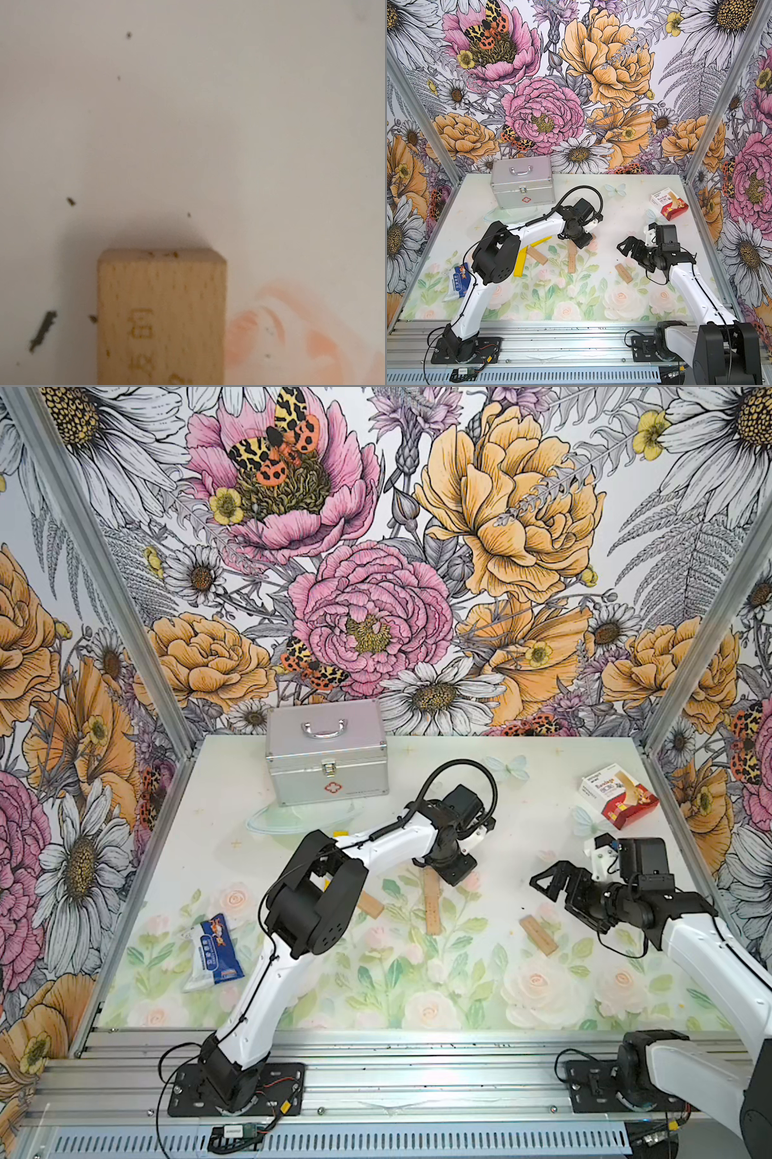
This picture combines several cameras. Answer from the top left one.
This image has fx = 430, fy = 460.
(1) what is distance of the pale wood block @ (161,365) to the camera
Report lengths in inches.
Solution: Estimated at 3.1in.
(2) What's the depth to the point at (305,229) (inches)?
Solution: Roughly 3.8in.
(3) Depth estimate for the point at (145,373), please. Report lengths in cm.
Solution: Roughly 7.9cm.
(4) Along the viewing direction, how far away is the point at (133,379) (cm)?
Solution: I'd estimate 7.8cm.
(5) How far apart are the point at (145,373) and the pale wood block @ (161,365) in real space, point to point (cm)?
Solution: My estimate is 0.3cm.
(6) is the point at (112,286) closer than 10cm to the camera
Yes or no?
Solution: Yes.
